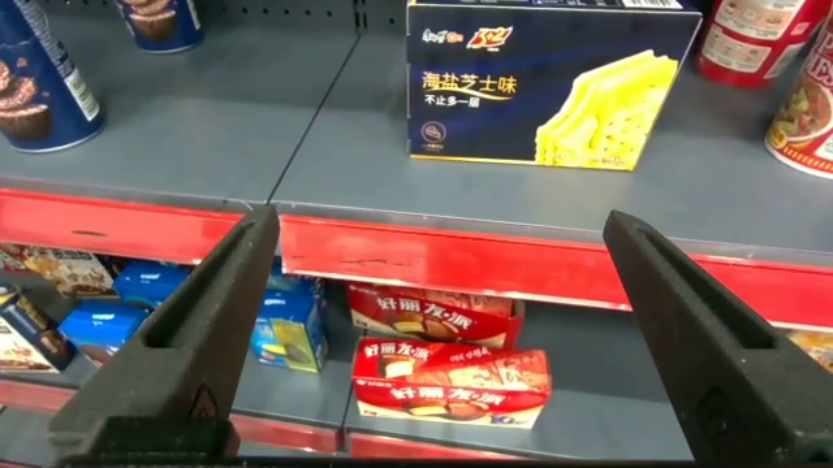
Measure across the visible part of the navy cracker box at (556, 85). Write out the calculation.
Actual size ≈ 15.6 cm
Endpoints: (406, 85), (672, 85)
Size in the image = 672 − 406 = 266 px
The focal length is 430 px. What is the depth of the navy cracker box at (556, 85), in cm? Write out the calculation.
Depth = focal length × actual size ÷ size in the image = 430 × 15.6 ÷ 266 = 25.2 cm
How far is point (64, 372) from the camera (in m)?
0.596
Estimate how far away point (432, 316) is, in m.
0.584
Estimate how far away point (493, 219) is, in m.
0.258
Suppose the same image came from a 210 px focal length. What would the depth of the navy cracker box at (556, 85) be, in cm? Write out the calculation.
Depth = focal length × actual size ÷ size in the image = 210 × 15.6 ÷ 266 = 12.3 cm
